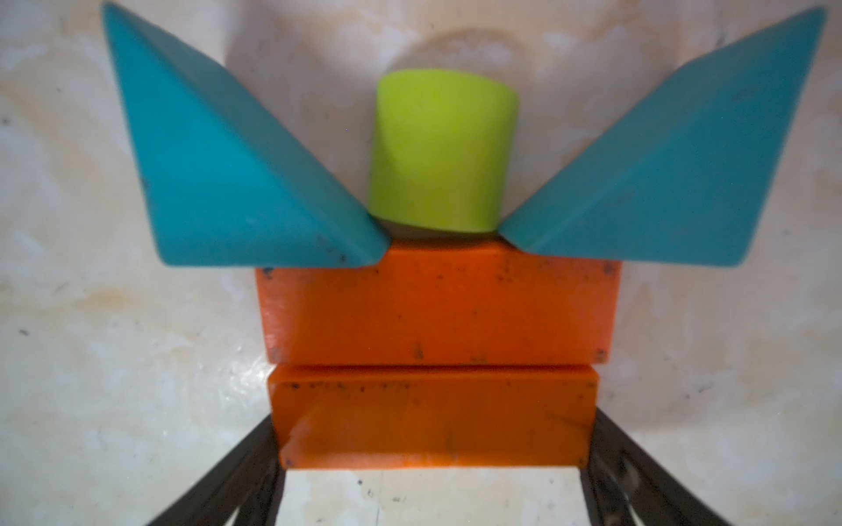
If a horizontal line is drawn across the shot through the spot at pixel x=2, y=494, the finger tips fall above it.
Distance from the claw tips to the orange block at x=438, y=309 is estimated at 45 mm.
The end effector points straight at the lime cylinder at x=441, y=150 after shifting 4 mm to the right and 79 mm up.
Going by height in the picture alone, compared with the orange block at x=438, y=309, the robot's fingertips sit lower.
